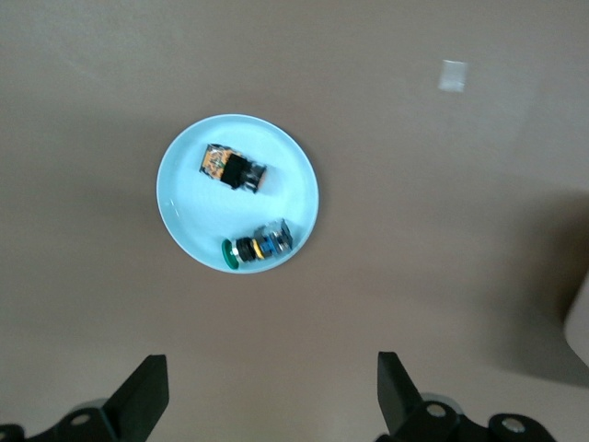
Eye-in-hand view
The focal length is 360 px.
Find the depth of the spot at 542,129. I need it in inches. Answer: Depth: 15.5 in.
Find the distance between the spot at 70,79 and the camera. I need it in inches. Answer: About 15.5 in.
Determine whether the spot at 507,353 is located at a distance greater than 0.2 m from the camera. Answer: yes
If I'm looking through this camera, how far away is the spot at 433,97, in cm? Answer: 38.7 cm.
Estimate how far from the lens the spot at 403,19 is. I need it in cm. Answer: 36.6 cm.
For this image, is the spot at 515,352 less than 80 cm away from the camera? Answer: yes
